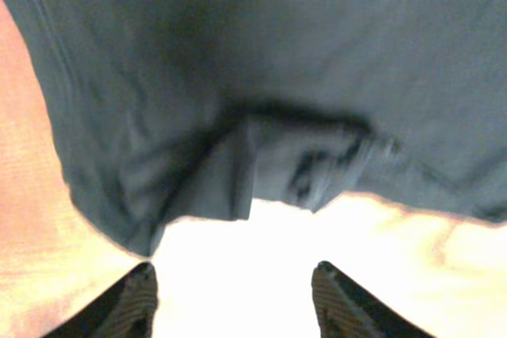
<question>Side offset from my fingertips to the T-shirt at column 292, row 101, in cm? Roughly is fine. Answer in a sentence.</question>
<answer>The lateral shift required before the jaws line up with the T-shirt at column 292, row 101 is 4 centimeters right.</answer>
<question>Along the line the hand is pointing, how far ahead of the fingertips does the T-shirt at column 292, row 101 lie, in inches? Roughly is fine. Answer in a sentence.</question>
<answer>In the pointing direction, the distance still to close between the jaws and the T-shirt at column 292, row 101 is 6 inches.</answer>
